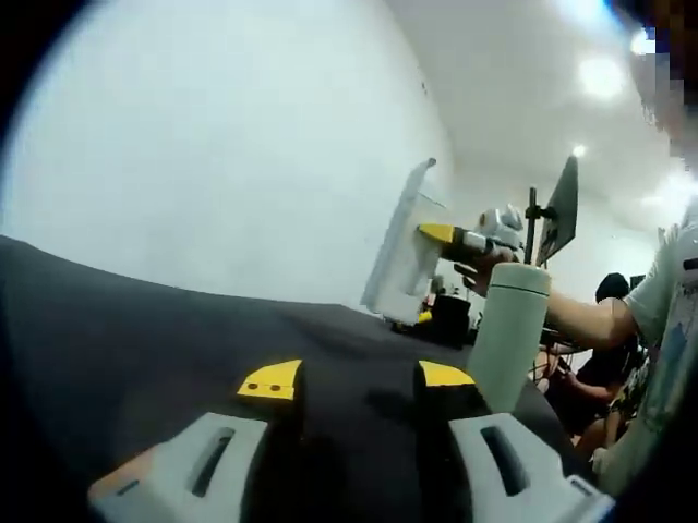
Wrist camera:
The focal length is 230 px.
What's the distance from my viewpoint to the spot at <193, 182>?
37.1 cm.

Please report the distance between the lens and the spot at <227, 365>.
19.0 cm.

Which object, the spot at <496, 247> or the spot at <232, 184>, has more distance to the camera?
The spot at <232, 184>.

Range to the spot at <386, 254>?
30.7 cm.

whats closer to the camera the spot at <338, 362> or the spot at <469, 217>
The spot at <338, 362>.

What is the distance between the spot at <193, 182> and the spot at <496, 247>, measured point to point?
56.0 cm.

